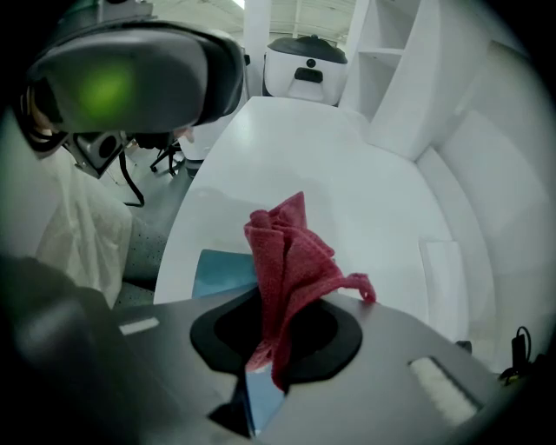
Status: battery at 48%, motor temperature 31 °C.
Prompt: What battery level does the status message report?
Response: The battery level is 48%.

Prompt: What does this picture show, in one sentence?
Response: It shows a wide-angle view of a gripper at a crumpled red cloth, with a white countertop beyond it.

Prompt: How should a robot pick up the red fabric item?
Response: Pinch a raised fold and lift gently.

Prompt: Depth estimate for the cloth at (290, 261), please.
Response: 88 millimeters

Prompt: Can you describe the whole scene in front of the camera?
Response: A crumpled red cloth is bunched up at the gripper, in front of a smooth white surface with a flat blue item on it. A white appliance with a dark top stands at the far end, and white shelving rises on the right. At the upper left is a grey device with a green glow.

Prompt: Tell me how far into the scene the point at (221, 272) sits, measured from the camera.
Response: 120 millimeters

